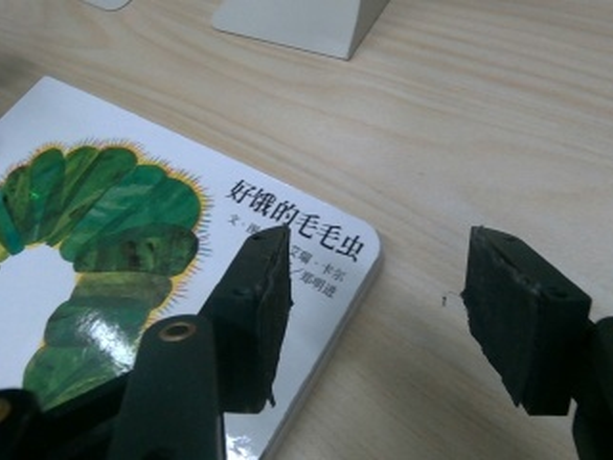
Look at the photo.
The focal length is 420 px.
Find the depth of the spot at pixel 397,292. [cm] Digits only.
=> 12.9
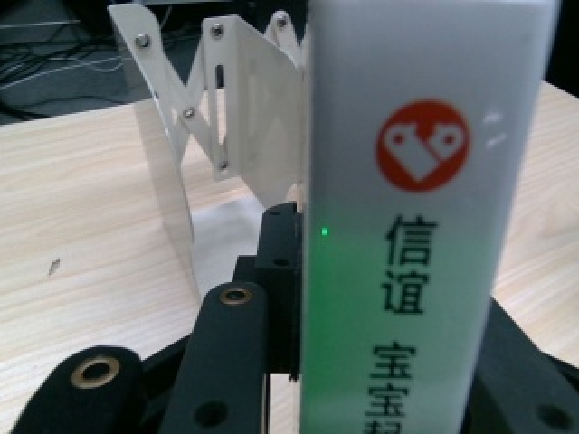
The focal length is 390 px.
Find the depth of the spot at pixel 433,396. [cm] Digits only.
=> 5.5
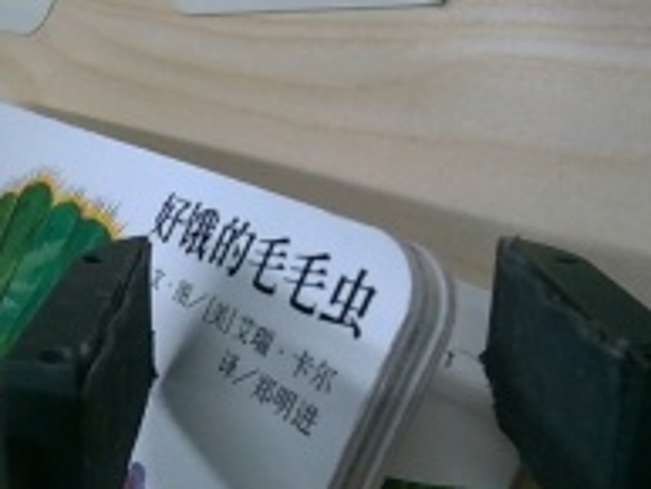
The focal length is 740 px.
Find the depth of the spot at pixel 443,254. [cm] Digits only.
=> 13.5
